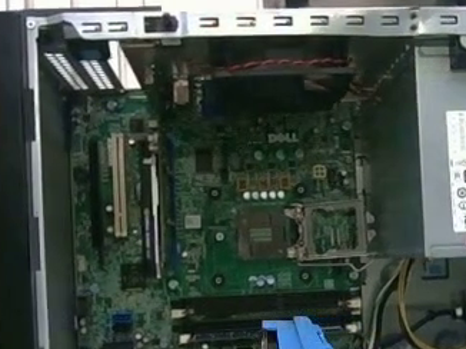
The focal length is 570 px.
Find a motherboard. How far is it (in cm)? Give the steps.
Pixel: (220, 225)
Opposite edges: (75, 237), (367, 226)
Apparent span = sqrt((367 - 75)^2 + (237 - 226)^2) = 292 px
Real span ≈ 24.6 cm
Distance = focal length * real span / apparent span = 570 * 24.6 / 292 = 48.0 cm
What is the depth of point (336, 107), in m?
0.499
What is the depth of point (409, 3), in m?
0.518
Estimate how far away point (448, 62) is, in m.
0.363
